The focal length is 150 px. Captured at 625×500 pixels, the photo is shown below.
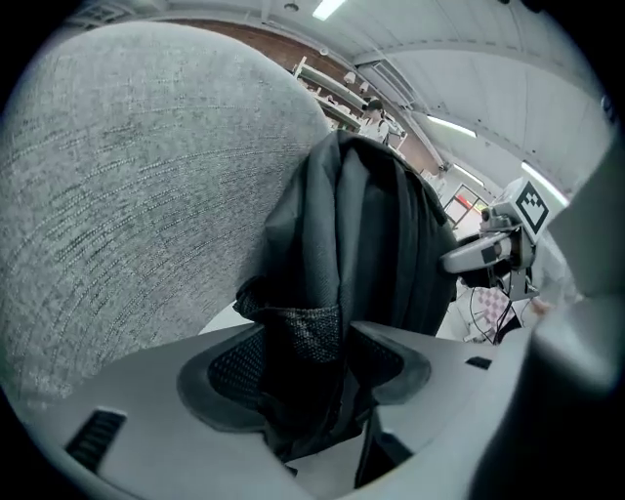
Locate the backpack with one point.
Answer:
(313,337)

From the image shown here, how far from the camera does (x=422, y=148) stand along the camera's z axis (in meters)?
3.826

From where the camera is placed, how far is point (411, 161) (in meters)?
4.053
